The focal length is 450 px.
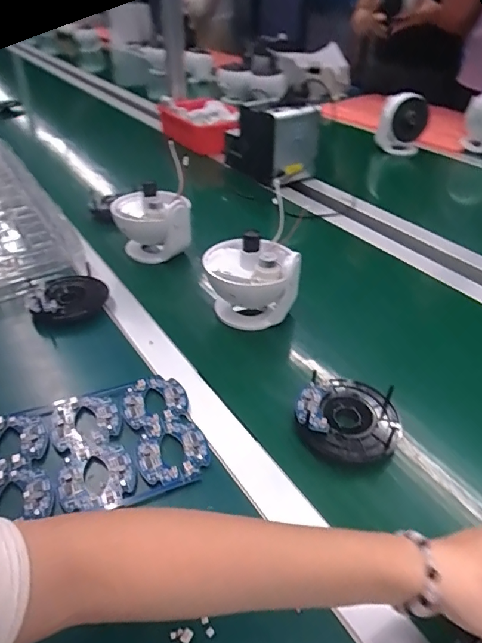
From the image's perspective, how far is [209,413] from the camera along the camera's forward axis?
0.717 m

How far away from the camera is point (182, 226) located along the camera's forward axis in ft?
2.257

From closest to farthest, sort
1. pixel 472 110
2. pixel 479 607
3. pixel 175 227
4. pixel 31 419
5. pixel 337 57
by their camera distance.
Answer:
pixel 479 607 → pixel 31 419 → pixel 175 227 → pixel 472 110 → pixel 337 57

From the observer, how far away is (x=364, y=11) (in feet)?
5.919

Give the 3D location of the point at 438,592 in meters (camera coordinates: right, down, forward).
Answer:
(0.107, 0.146, 0.244)

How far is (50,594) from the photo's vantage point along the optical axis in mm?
241

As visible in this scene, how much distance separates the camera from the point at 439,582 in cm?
24.5

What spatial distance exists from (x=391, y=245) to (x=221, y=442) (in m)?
0.545

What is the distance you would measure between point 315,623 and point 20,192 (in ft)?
2.752

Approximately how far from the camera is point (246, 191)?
1.071m

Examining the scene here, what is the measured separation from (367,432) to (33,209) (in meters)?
0.642

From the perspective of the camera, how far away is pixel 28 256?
644mm

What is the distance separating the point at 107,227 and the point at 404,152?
853 mm

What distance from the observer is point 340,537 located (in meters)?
0.262

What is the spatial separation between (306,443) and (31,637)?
26.1 centimetres

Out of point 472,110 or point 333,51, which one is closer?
point 472,110

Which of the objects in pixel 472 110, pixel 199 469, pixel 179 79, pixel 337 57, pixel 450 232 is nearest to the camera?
pixel 199 469

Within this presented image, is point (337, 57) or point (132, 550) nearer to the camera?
point (132, 550)

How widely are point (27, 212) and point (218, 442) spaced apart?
0.499 meters

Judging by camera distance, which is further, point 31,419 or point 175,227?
point 175,227

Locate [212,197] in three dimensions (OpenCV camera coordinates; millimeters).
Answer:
(-66, -288, 1046)

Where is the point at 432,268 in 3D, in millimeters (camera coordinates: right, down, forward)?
(407, -112, 961)

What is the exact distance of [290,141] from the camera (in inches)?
37.71
